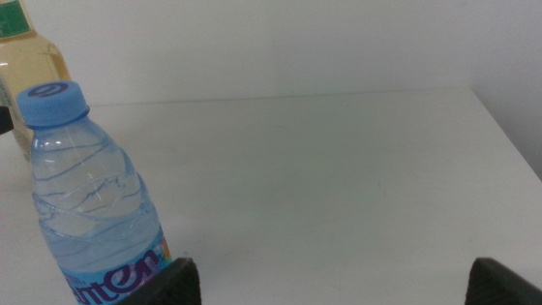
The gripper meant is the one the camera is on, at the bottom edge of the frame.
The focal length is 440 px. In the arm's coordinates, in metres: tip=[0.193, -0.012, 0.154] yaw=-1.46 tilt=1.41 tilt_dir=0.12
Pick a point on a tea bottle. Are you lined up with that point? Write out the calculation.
Tea bottle: at (29, 58)
Going straight down, the gripper lands: below the picture
Error right in the picture ~ -0.263 m
Error up in the picture ~ 0.306 m
Picture right, in the arm's axes = (cos(yaw), sin(yaw)) = (cos(-1.46), sin(-1.46)) = (0.111, -0.994)
Picture up, in the arm's axes = (-sin(yaw), cos(yaw)) = (0.994, 0.111)
Move = error right * picture right + error up * picture up = -0.263 * (0.111, -0.994) + 0.306 * (0.994, 0.111) = (0.275, 0.295) m
Goal = tip + move = (0.193, -0.012) + (0.275, 0.295) = (0.468, 0.283) m
Length of the move = sqrt(0.275**2 + 0.295**2) = 0.403 m
Lined up (within 0.02 m)? 0.403 >= 0.02, so no
